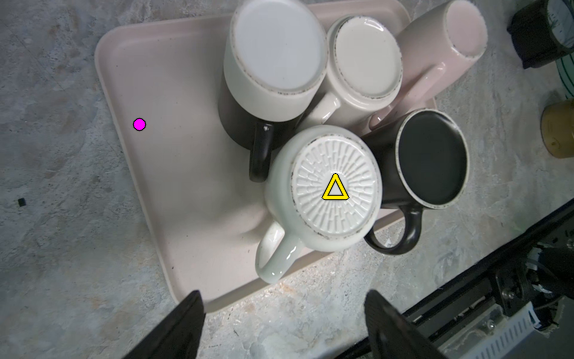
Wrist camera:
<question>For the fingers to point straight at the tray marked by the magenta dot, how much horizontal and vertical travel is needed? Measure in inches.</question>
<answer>Shift 5.4 inches to the left and 1.9 inches up.</answer>
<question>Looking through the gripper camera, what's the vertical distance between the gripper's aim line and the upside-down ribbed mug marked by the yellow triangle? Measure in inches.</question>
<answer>Around 0.7 inches up, I think.</answer>
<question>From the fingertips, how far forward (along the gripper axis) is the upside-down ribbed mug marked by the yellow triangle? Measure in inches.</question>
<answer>That'd be 2.9 inches.</answer>
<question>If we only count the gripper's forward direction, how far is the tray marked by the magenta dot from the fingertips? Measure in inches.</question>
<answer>Approximately 5.5 inches.</answer>
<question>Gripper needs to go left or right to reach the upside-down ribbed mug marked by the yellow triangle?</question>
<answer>Pretty sure it's right.</answer>
